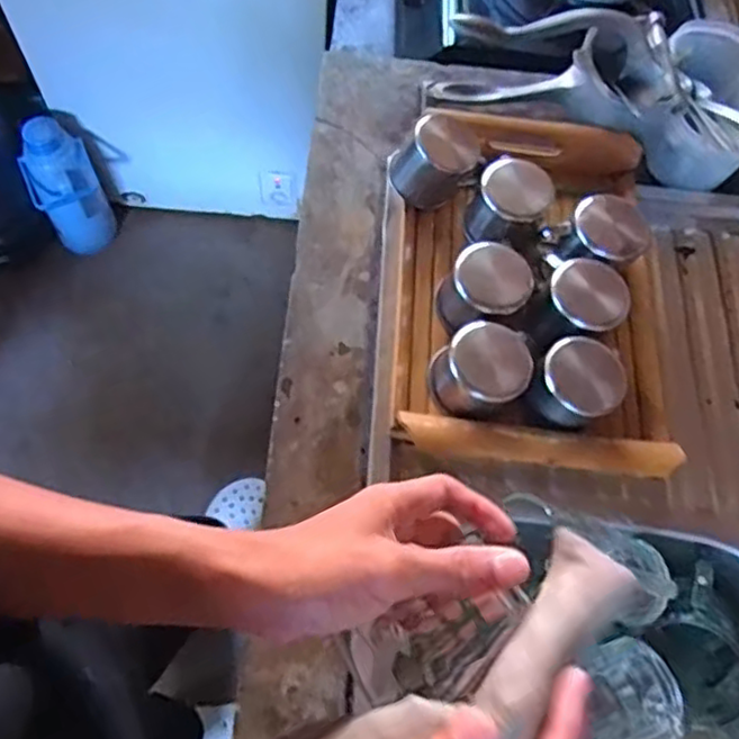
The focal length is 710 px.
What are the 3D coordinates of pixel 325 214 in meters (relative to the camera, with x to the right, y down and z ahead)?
(-0.044, -0.153, 0.688)

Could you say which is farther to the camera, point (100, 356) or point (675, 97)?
point (100, 356)

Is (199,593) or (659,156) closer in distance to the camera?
(199,593)

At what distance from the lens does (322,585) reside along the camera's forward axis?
0.35 m

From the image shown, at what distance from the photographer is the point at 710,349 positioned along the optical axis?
690mm

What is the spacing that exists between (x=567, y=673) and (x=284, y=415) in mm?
340

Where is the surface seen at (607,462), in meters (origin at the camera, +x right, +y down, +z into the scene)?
(0.185, 0.070, 0.601)

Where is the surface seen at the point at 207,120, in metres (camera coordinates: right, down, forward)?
(-0.343, -0.527, 1.433)

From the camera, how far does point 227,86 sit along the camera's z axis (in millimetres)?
1351

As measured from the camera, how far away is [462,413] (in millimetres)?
601

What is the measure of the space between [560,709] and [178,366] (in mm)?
1366

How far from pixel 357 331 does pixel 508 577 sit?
1.090ft

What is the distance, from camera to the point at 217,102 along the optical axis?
139.3 cm

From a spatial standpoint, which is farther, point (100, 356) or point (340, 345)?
point (100, 356)

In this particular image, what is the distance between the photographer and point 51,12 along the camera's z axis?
118.8cm

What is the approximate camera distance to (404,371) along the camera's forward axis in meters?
0.64

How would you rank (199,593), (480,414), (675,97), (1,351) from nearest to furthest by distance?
(199,593), (480,414), (675,97), (1,351)

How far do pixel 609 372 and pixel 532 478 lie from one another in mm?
119

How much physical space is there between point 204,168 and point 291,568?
1355mm

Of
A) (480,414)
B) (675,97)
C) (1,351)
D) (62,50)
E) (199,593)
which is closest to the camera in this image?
(199,593)

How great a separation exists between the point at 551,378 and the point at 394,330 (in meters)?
0.14

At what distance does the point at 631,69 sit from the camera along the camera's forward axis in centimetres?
70.0

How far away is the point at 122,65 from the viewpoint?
4.308ft
